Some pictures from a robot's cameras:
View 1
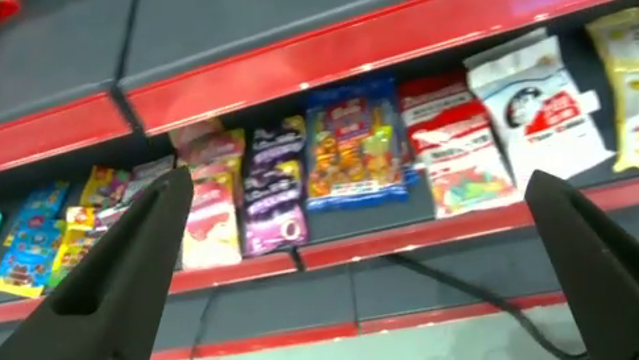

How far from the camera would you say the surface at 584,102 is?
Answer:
about 63.9 centimetres
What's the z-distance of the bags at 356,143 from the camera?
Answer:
about 72.3 centimetres
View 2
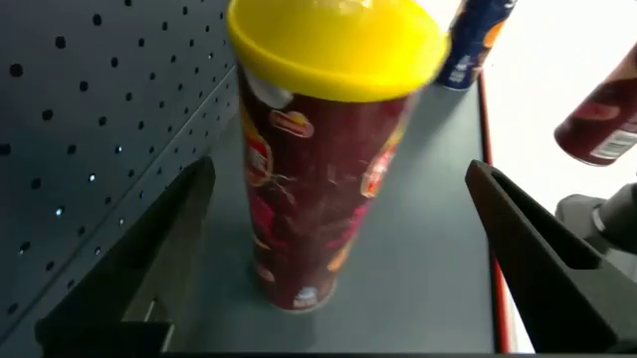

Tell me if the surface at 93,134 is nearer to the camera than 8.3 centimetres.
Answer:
no
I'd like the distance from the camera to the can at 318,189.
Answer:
about 12.8 centimetres
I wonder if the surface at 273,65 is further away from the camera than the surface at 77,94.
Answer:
no
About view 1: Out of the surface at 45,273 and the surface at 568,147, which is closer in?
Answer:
the surface at 568,147
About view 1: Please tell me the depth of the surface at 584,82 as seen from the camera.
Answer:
about 68.3 centimetres
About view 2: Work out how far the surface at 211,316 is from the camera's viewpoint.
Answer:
about 23.8 centimetres
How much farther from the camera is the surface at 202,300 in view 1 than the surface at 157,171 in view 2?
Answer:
87.7 centimetres
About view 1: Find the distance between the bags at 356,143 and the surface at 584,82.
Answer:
about 37.4 centimetres
